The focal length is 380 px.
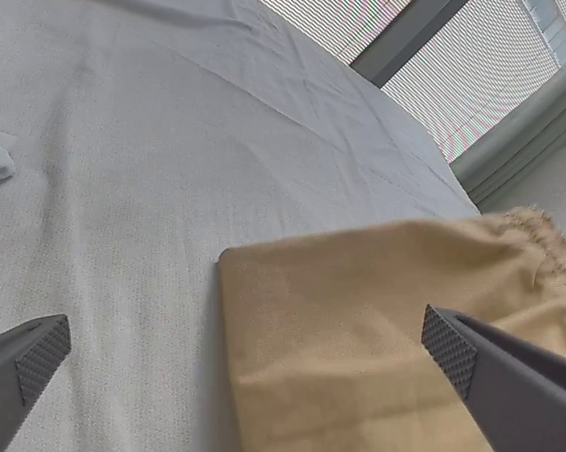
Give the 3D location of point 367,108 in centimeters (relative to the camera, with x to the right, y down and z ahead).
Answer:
(23.9, -31.5, 101.6)

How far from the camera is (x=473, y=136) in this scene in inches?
68.86

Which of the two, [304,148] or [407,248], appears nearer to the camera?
[407,248]

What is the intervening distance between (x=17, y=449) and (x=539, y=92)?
202.5cm

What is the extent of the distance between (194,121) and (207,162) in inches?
2.31

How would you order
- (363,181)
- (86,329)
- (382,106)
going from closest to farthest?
(86,329)
(363,181)
(382,106)

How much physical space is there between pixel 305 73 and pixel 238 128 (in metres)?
0.435

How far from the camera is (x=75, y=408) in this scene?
19.1 cm

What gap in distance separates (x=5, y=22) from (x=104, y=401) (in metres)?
0.339

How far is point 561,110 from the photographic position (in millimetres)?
1559

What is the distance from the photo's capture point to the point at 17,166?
0.229 meters

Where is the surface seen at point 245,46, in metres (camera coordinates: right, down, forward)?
(-0.065, -0.326, 0.642)

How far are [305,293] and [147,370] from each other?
0.113 m

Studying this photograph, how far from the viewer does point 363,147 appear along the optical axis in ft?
2.543

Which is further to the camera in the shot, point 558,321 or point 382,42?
point 382,42

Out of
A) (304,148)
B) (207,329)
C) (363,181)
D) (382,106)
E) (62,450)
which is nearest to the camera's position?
(62,450)

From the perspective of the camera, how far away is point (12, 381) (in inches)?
2.58

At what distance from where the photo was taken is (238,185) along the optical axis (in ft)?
1.328

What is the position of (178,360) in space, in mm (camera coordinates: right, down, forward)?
(-69, 94, 255)

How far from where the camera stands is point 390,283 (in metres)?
0.246

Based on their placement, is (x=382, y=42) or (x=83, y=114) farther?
(x=382, y=42)

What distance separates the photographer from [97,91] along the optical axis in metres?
0.321

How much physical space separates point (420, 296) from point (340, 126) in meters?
0.572
